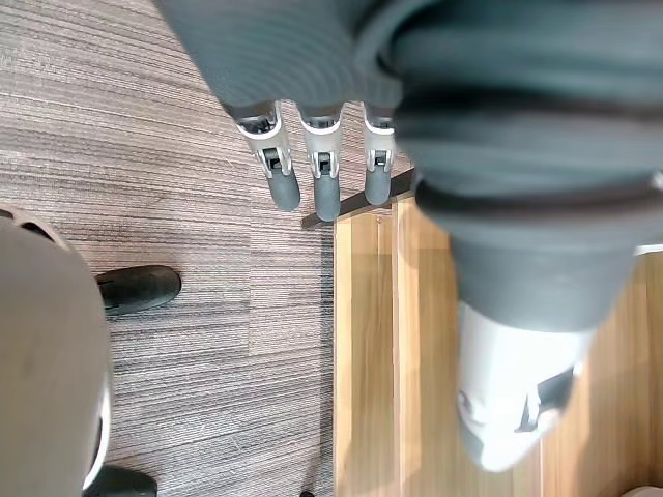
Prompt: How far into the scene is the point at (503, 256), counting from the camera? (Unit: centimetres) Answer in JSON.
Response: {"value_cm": 6}

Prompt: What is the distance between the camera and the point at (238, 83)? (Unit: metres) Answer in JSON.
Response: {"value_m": 0.08}

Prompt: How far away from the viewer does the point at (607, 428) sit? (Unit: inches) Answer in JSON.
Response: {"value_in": 10}

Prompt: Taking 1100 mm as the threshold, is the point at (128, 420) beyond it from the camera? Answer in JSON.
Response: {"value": false}

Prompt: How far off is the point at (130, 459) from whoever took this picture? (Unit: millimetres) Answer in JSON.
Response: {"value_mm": 467}

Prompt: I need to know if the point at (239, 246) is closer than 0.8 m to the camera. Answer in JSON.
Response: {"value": true}

